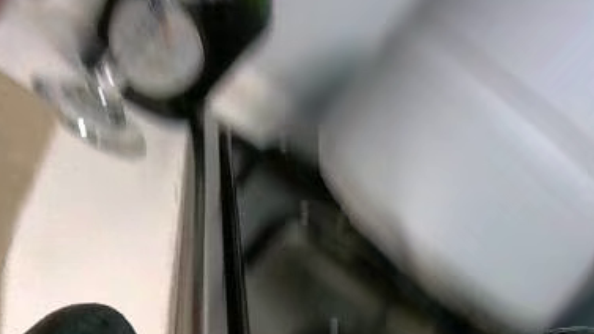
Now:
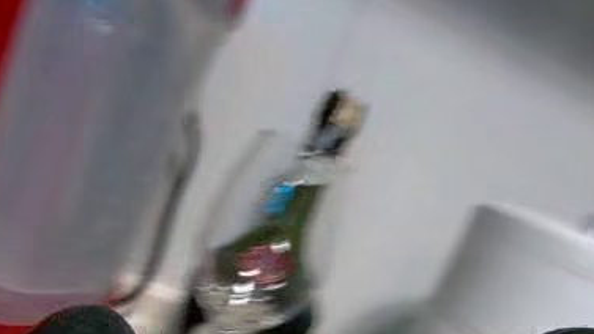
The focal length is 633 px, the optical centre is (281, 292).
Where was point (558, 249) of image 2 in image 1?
out of view
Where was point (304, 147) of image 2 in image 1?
out of view
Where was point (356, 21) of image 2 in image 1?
out of view
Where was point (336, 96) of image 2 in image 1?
out of view
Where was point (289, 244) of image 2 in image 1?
out of view
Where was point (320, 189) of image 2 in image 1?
out of view
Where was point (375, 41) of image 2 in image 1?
out of view
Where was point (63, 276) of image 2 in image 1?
out of view
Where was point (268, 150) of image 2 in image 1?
out of view
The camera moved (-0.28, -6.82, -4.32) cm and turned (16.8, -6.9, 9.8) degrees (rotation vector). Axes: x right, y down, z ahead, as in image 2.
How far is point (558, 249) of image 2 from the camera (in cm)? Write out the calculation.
Match in image 1: out of view, so can't triangulate
Depth by eye ≈ 33.7 cm
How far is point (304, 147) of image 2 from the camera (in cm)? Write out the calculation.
Match in image 1: out of view, so can't triangulate
Depth by eye ≈ 45.0 cm
